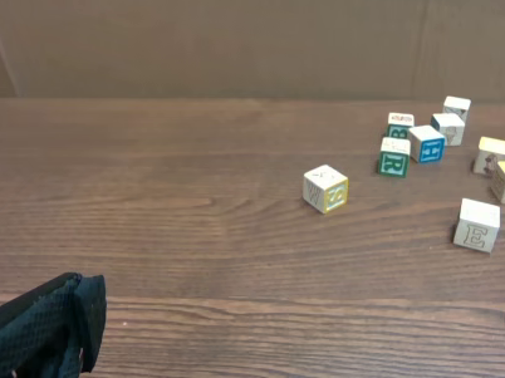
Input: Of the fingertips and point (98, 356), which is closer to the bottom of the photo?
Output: Point (98, 356)
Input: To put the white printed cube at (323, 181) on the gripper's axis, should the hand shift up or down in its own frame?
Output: Down
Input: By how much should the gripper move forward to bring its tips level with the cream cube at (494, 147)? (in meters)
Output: Roughly 0.320 m
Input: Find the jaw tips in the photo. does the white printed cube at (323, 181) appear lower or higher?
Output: Higher
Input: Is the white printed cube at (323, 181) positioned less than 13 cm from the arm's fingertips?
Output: No
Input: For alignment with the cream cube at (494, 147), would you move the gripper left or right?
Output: Right
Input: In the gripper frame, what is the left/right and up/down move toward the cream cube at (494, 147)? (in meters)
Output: 0.217 m right, 0.113 m down
